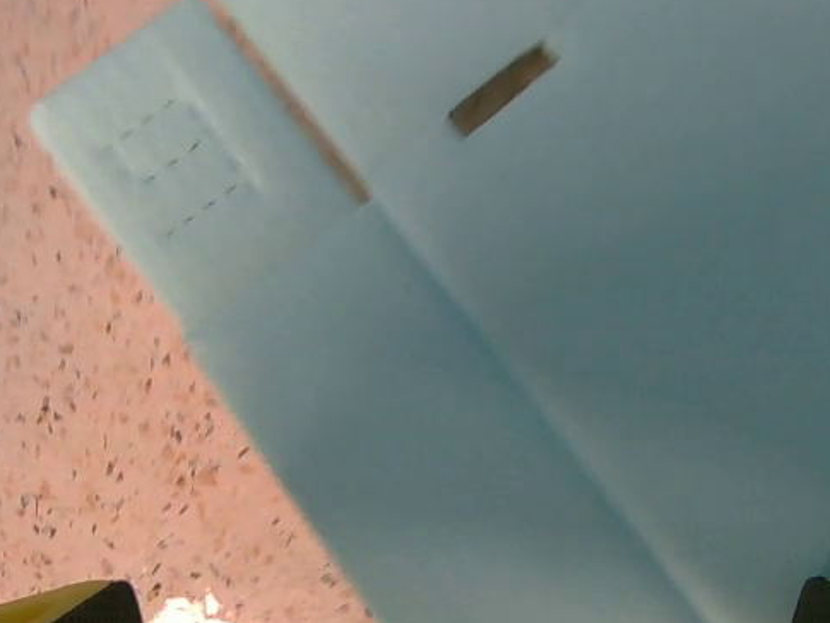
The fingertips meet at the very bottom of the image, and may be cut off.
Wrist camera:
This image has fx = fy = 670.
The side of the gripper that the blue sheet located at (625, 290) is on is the right.
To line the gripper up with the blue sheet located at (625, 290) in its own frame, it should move 0.026 meters right and 0.034 meters up.
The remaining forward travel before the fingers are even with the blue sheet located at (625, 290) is 0.037 meters.
